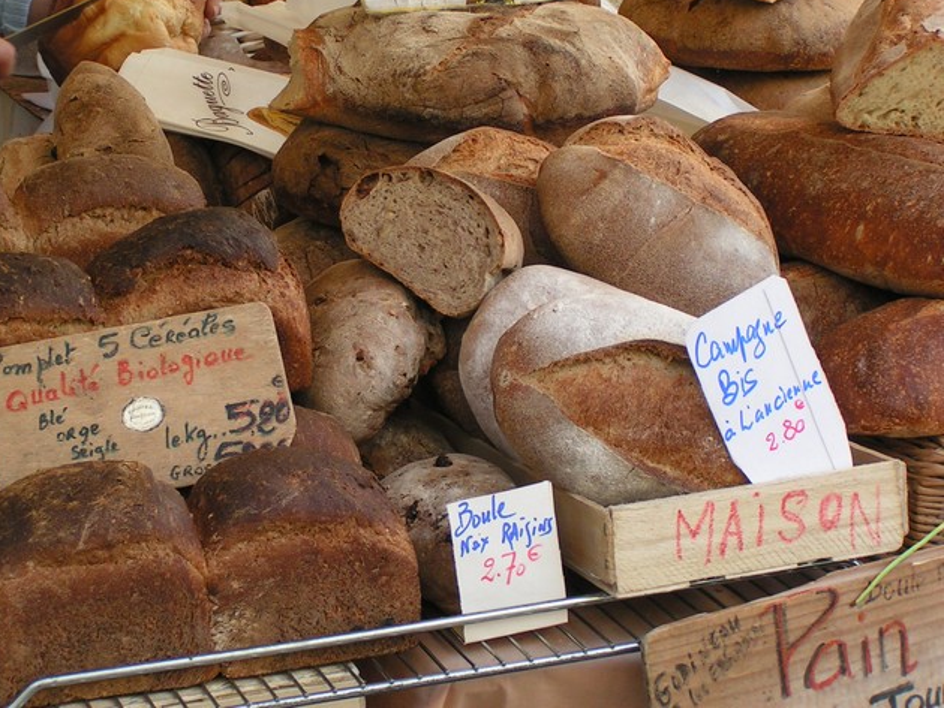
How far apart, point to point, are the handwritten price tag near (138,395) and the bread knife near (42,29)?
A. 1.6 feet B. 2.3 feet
B.
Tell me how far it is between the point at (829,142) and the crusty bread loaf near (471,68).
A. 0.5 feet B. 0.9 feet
B.
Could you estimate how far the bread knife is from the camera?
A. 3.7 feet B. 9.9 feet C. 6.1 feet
C.
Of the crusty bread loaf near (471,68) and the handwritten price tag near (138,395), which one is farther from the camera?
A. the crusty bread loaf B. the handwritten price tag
A.
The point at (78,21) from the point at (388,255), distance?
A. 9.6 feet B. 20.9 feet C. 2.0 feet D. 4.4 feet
C.
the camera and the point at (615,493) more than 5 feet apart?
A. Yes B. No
B.
